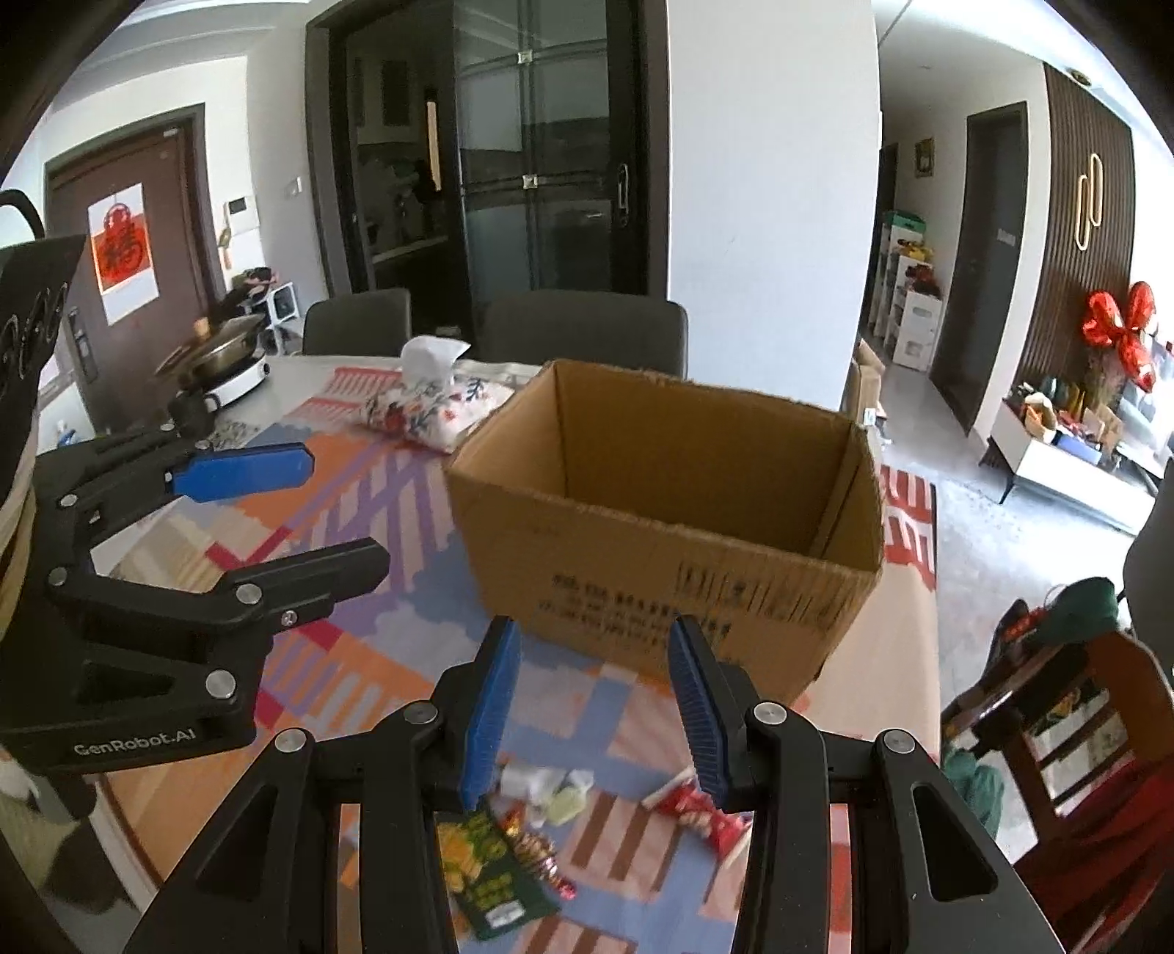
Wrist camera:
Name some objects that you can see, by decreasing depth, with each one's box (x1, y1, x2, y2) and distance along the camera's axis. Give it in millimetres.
1. white storage shelf: [868, 224, 924, 339], 2758 mm
2. white storage shelf: [875, 253, 927, 343], 2621 mm
3. white storage shelf: [886, 291, 943, 371], 2585 mm
4. brown cardboard box: [841, 340, 885, 426], 1260 mm
5. black chair: [302, 288, 412, 357], 899 mm
6. black chair: [478, 290, 688, 377], 738 mm
7. white plastic wrapper: [360, 336, 514, 453], 502 mm
8. brown cardboard box: [447, 361, 883, 702], 412 mm
9. red candy wrapper: [641, 767, 751, 868], 216 mm

